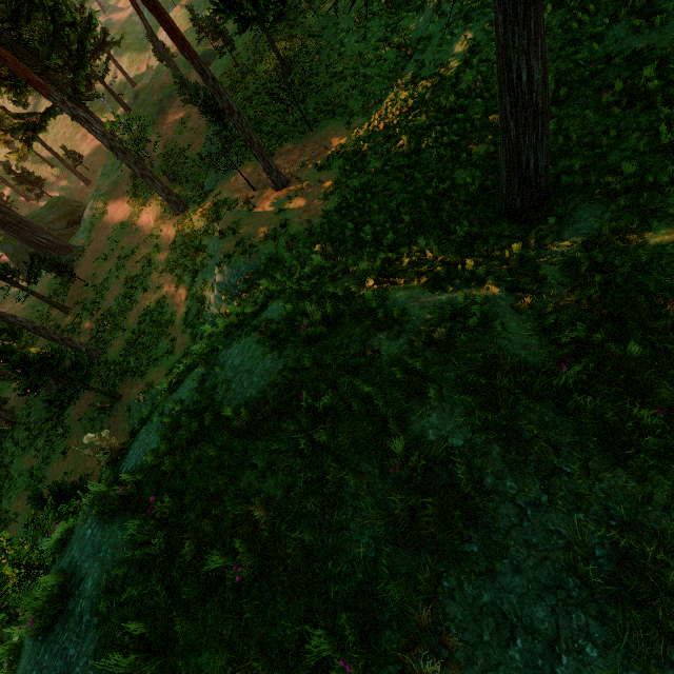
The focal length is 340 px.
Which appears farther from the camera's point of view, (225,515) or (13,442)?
(13,442)

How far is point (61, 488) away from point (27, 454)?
8787 mm

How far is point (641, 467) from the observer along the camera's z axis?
2836 millimetres

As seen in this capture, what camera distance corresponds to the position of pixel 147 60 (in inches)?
1796

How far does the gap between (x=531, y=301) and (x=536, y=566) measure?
3.69 metres

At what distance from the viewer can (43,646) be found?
4.21 meters

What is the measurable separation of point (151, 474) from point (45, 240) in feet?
104

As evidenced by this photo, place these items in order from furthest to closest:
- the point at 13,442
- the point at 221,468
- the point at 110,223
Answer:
the point at 110,223 → the point at 13,442 → the point at 221,468

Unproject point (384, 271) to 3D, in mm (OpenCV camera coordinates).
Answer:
(1016, -1396, 7148)

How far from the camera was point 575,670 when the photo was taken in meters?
2.26

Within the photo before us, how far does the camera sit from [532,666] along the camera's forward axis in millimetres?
2346

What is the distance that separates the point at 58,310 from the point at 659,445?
36.0 m

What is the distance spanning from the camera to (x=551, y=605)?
2480 mm

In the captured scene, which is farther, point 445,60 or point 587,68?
point 445,60

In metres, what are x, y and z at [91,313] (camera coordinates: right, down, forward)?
(-17.58, -1.69, 24.09)

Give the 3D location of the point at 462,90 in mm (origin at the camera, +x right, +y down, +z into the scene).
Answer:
(4099, -8044, 10977)

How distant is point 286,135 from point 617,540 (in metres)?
22.2

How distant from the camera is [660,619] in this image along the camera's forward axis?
224cm

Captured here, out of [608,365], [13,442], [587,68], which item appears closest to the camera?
[608,365]

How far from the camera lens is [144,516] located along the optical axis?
14.4 feet

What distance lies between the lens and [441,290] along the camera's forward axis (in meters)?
5.95

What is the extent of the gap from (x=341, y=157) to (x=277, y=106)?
9580mm
